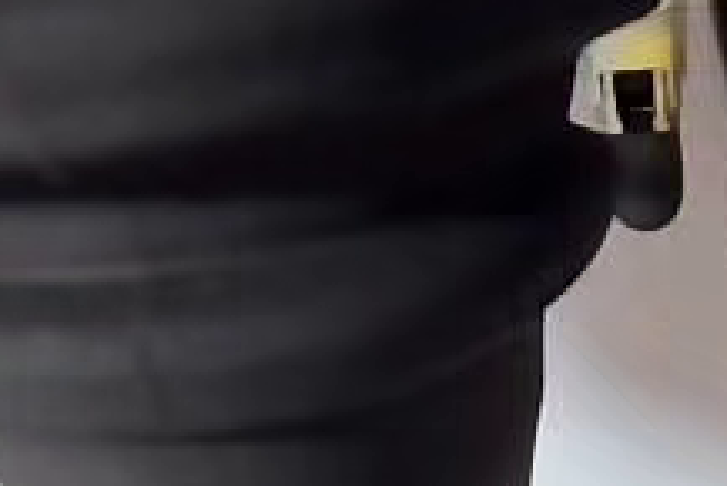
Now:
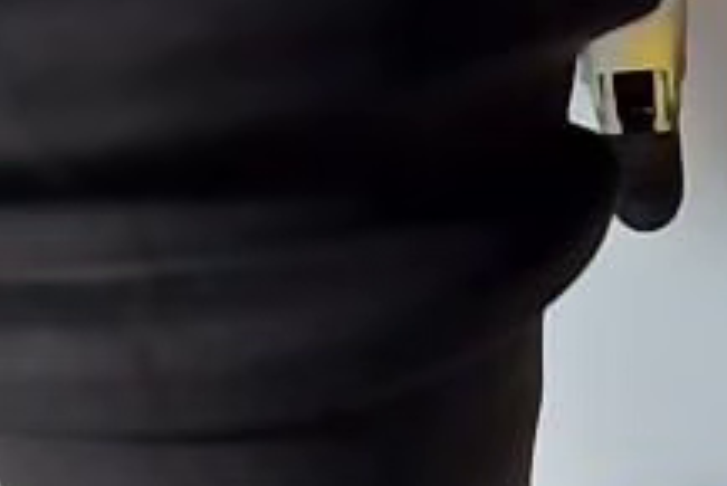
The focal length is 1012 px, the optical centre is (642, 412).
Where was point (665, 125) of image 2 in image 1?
on the gripper
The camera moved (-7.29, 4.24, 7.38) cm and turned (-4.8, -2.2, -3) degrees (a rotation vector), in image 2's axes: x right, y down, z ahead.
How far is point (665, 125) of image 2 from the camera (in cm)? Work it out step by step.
Match in image 1: it moves with the camera, so can't triangulate
Depth ≈ 15.7 cm
